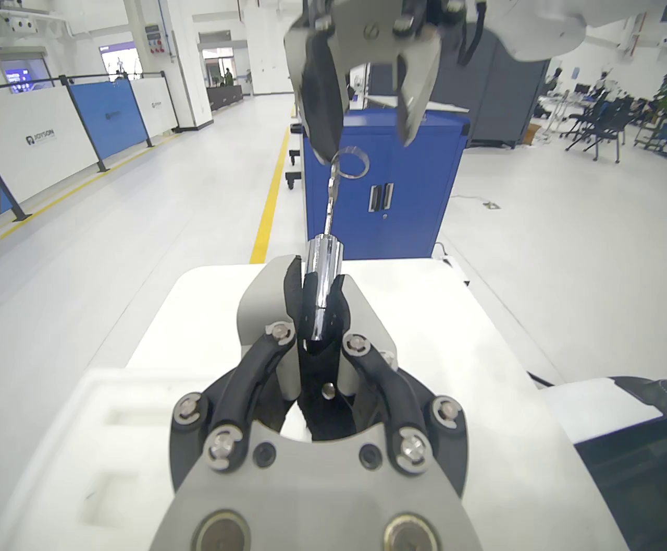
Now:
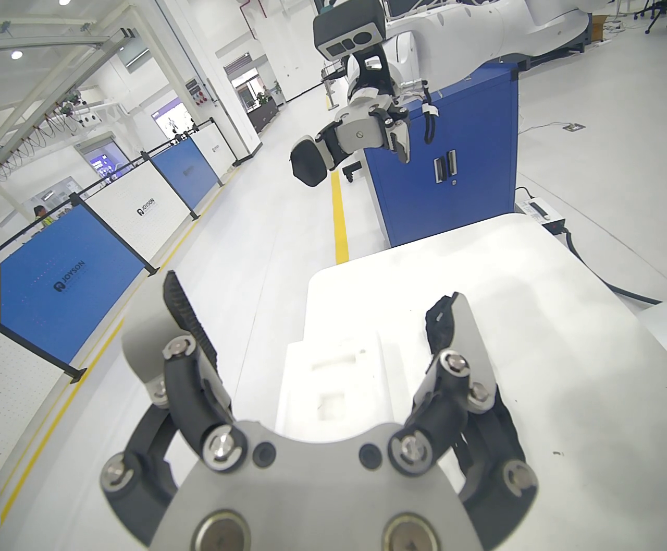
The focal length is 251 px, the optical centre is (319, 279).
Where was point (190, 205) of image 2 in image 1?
[101, 154]
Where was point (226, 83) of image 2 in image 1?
[192, 46]
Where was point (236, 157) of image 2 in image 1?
[178, 124]
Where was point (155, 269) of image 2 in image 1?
[25, 215]
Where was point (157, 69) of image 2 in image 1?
[121, 2]
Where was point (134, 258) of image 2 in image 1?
[2, 194]
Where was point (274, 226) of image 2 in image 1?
[194, 207]
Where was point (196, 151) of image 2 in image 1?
[131, 98]
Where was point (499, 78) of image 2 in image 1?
[452, 127]
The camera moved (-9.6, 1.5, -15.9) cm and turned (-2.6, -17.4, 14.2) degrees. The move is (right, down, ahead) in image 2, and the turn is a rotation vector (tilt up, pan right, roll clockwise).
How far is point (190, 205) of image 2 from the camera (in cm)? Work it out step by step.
In image 1: (101, 154)
Lens distortion: too large to triangulate
Estimated depth ≈ 412.7 cm
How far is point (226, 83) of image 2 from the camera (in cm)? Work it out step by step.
In image 1: (192, 46)
Lens distortion: too large to triangulate
Estimated depth ≈ 502.1 cm
